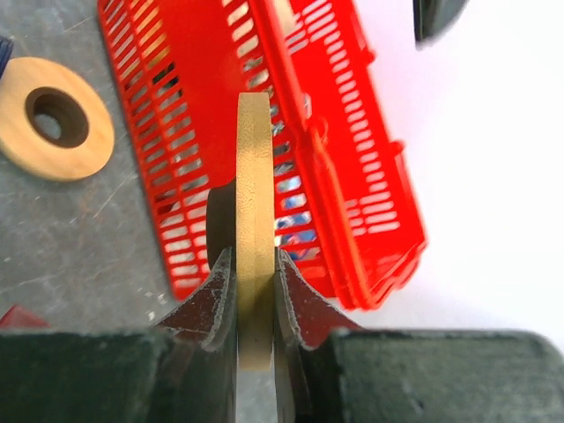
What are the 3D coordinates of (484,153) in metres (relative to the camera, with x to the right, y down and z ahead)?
(0.298, -0.085, 0.577)

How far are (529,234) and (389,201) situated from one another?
0.648ft

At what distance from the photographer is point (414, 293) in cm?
63.0

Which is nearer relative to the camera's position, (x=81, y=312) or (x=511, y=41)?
(x=81, y=312)

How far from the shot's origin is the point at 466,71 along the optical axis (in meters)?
0.582

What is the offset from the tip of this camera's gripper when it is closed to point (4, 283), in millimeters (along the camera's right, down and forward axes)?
(-216, 41, 146)

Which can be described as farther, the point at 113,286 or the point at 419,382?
the point at 113,286

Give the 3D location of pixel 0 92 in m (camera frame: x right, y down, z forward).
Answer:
(-0.239, -0.101, 0.306)

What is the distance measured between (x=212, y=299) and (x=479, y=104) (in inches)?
23.66

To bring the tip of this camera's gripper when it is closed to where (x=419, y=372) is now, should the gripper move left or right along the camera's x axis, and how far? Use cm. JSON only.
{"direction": "right", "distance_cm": 2.2}

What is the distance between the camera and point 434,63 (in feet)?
1.981

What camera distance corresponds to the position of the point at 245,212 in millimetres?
115

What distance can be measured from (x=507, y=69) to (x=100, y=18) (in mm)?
557

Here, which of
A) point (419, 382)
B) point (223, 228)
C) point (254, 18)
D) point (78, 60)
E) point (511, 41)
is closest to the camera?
point (419, 382)

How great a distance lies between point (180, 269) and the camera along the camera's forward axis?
420mm

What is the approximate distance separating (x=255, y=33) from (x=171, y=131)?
14.7 centimetres

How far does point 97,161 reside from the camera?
1.218 ft

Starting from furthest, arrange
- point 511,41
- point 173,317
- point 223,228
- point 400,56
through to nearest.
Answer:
point 400,56
point 511,41
point 223,228
point 173,317

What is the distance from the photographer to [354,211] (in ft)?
1.961

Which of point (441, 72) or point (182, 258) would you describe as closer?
point (182, 258)

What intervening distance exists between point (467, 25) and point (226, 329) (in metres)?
0.651

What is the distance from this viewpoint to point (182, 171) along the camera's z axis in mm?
403

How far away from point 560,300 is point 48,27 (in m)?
0.727

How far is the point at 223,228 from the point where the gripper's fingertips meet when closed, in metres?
0.017

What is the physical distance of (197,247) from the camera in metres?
0.394

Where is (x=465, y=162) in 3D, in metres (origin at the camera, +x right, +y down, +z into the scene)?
(0.277, -0.074, 0.589)

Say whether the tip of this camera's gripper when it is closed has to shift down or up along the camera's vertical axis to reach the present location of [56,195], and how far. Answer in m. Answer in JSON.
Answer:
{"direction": "up", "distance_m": 0.034}
